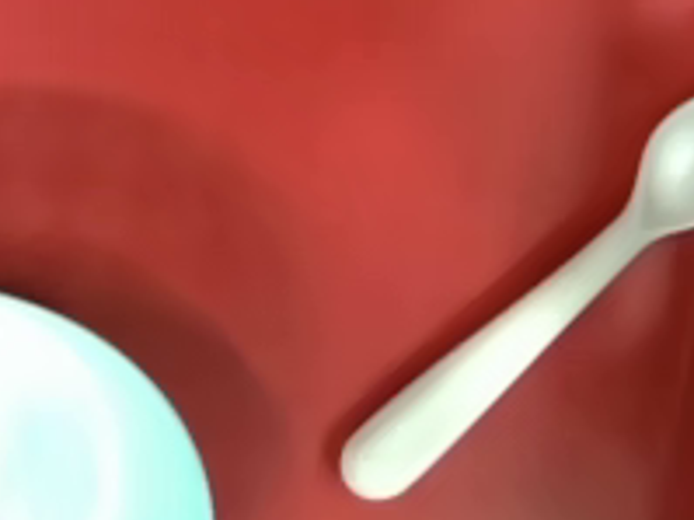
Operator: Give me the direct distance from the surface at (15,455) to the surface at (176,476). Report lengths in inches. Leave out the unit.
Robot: 1.9
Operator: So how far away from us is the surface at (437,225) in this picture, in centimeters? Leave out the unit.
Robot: 29.5
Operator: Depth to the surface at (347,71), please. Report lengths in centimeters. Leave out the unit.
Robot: 27.8
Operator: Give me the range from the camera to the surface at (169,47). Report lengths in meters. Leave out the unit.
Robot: 0.264
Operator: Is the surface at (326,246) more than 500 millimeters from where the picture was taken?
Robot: no
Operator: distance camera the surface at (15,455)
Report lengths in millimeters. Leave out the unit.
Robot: 274
